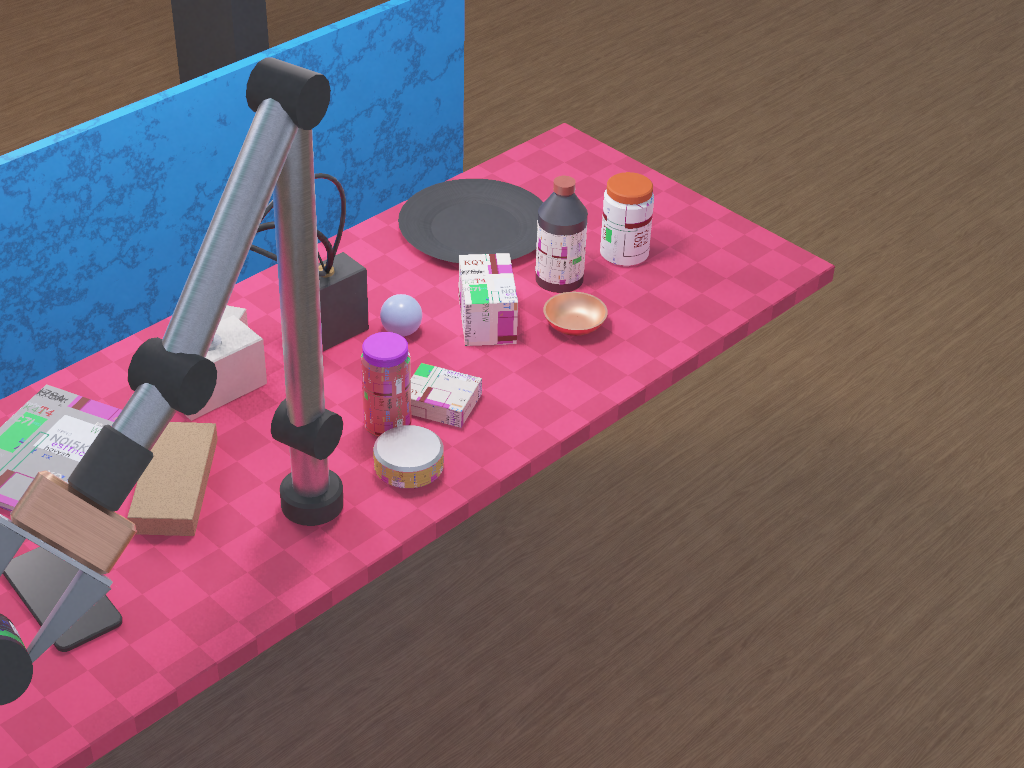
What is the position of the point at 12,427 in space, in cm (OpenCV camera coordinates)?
(-61.8, 5.4, 204.7)

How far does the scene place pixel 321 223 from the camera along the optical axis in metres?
2.75

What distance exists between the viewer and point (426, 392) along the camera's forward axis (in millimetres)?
2095

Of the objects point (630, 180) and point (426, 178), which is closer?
point (630, 180)

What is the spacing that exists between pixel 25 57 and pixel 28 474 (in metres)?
2.98

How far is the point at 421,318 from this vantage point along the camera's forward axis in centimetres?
221.2

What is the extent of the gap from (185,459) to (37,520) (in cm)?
47.6

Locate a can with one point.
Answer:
[408,457]

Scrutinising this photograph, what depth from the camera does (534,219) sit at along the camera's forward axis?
2.44 m

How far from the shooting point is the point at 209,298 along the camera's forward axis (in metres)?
1.56

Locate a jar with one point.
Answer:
[385,382]

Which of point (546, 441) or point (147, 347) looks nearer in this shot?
point (147, 347)

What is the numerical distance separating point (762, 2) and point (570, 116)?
36.86 inches

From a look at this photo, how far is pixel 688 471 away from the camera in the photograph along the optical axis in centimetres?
339.1

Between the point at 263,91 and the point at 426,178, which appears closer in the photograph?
the point at 263,91

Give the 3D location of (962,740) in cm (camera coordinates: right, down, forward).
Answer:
(78.2, 61.9, 287.1)

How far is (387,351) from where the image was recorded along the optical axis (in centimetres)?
199.3

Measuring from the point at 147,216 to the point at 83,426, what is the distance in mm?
518

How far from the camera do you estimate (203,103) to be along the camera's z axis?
96.27 inches
